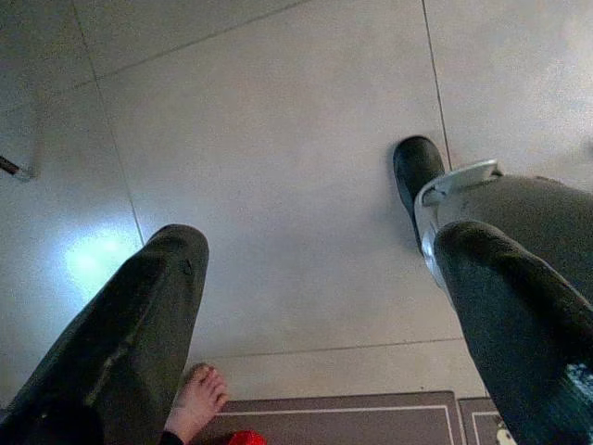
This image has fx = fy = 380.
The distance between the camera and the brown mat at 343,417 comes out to 68.5 cm.
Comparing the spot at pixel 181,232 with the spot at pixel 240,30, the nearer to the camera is the spot at pixel 181,232.
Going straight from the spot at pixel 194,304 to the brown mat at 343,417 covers 69.0 cm.
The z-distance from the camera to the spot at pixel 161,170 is 67.4 cm.
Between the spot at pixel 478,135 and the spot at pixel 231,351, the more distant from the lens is the spot at pixel 231,351.
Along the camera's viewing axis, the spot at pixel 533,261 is 7.3 cm out.
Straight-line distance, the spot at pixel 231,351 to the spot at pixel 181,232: 68.8 cm.
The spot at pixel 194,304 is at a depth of 9.2 cm.
